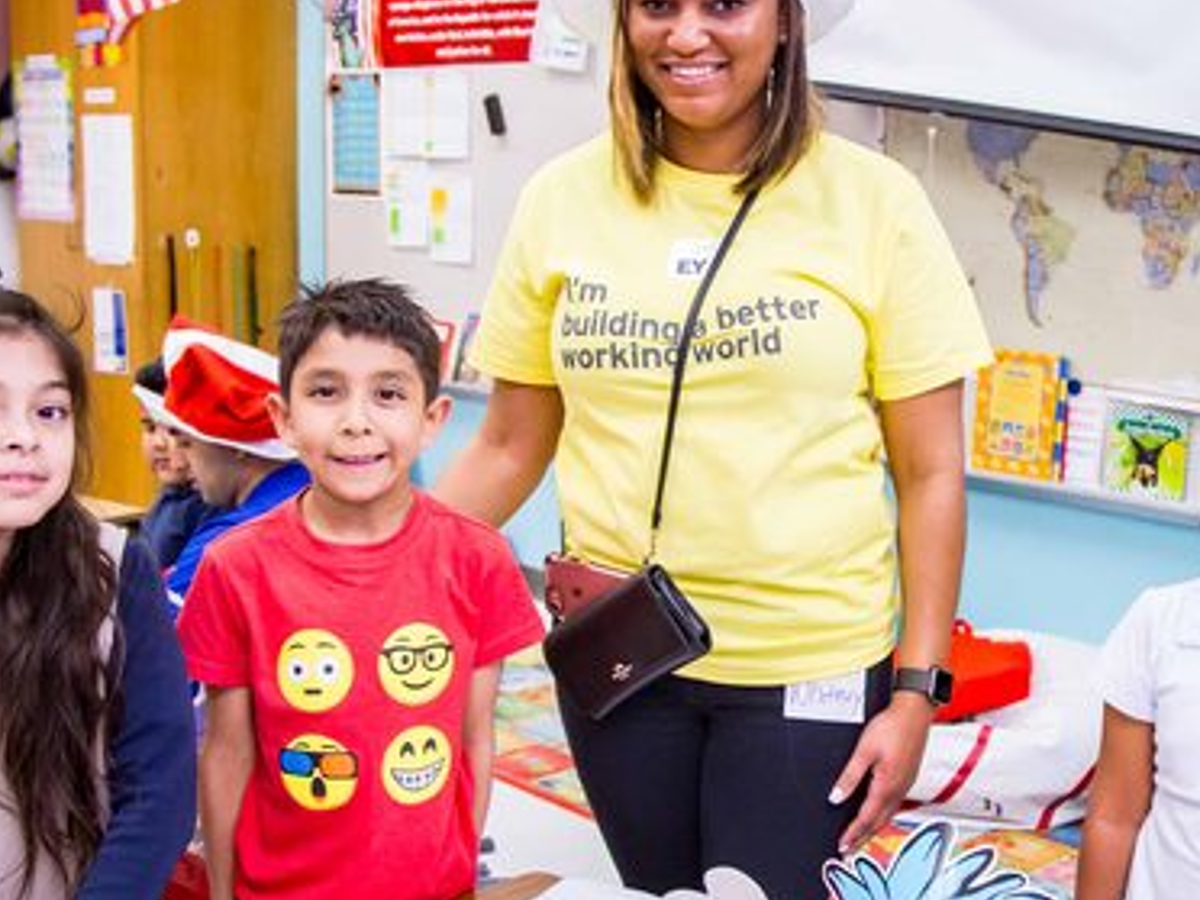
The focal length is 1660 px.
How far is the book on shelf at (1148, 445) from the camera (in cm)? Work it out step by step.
Opposite edges: (1148, 403), (1148, 500)
True size ≈ 19.2 cm
Size in the image = 500 − 403 = 97 px
Depth = focal length × true size / size in the image = 1660 × 19.2 / 97 = 328.6 cm
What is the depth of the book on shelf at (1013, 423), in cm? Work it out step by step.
Opposite edges: (1019, 350), (1019, 480)
True size ≈ 27.5 cm
Size in the image = 480 − 350 = 130 px
Depth = focal length × true size / size in the image = 1660 × 27.5 / 130 = 351.2 cm
